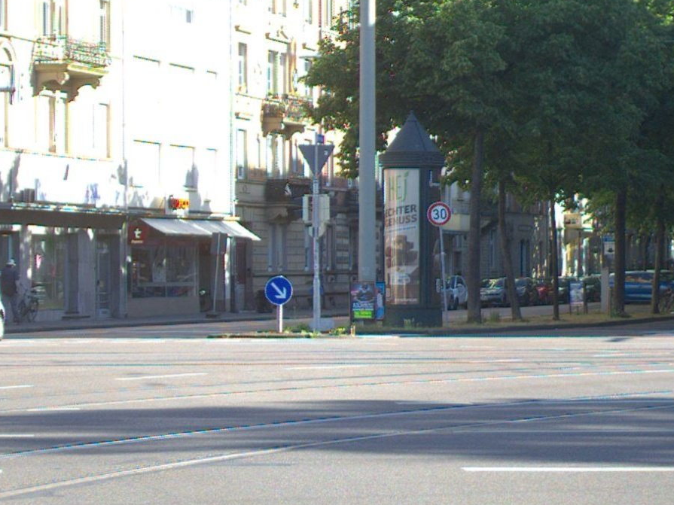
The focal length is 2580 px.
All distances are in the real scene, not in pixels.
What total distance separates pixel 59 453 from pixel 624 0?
52455 mm

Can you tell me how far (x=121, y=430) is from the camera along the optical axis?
2040 cm

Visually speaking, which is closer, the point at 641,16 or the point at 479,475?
the point at 479,475

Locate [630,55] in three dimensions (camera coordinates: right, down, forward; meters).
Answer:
(8.06, -5.37, 70.70)

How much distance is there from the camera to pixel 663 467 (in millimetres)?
17367

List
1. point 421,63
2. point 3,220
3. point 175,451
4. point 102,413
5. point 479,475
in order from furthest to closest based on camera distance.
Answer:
point 3,220 → point 421,63 → point 102,413 → point 175,451 → point 479,475

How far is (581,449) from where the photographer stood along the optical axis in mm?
18635

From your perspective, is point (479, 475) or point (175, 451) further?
point (175, 451)

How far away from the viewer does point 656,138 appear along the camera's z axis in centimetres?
7488

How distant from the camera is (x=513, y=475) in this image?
1660 centimetres

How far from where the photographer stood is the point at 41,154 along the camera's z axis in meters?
79.0

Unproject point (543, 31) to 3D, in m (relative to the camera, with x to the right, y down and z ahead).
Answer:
(5.49, -5.82, 68.68)

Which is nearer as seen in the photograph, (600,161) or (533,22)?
(533,22)

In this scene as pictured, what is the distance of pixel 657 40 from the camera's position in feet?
226

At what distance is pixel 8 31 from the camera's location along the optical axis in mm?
77038

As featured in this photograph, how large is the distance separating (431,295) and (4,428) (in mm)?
45142

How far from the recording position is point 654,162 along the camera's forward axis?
262 ft

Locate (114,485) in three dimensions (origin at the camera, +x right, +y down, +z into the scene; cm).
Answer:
(-137, 142, 1585)

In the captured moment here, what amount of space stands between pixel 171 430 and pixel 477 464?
3.72 meters

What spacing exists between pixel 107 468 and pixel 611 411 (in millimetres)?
7163

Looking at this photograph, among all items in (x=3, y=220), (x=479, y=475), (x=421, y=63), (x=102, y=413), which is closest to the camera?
(x=479, y=475)

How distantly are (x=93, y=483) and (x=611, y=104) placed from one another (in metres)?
54.3

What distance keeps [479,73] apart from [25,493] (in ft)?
174
